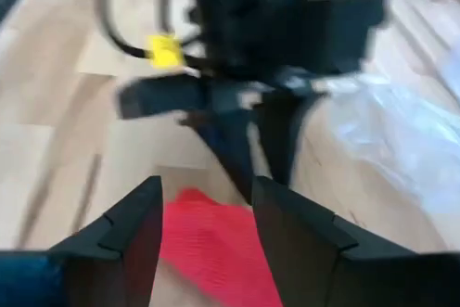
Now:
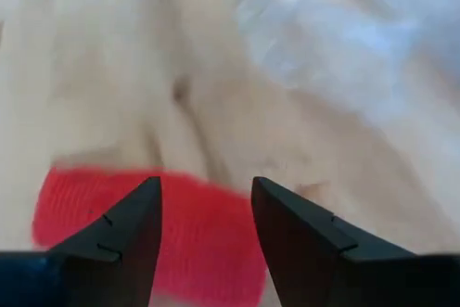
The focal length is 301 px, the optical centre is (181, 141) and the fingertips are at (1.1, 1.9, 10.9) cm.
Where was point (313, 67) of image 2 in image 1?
[384, 145]
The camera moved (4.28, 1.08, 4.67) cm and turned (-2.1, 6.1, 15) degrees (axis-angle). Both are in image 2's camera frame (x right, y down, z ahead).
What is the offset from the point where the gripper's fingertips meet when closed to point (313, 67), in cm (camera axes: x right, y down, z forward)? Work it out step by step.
In image 1: (384, 145)
Lens distortion: small
With the camera's turn undone = (384, 145) rotated by (2.1, -6.1, -15) degrees = (334, 89)
Parallax in y = 89 − 67 = 22 px
Pixels from centre = 89 − 141 = -52 px
Depth = (focal length × move down − pixels from centre × move ahead) / parallax = (301 × 1.08 − (-52) × 4.67) / 22 = (325.08 − (-242.84)) / 22 = 567.92 / 22 = 25.8 cm
Right of the camera = (x − centre x) × depth / focal length = (313 − 181) × 25.8 / 301 = 11.3 cm
Down from the camera = (y − centre y) × depth / focal length = (67 − 141) × 25.8 / 301 = -6.3 cm
From the fingertips = (right, down, depth) − fingertips = (11.3, -6.3, 25.8) − (1.1, 1.9, 10.9) = (10.2, -8.2, 14.9) cm
Would closing now pinch that exact spot? no
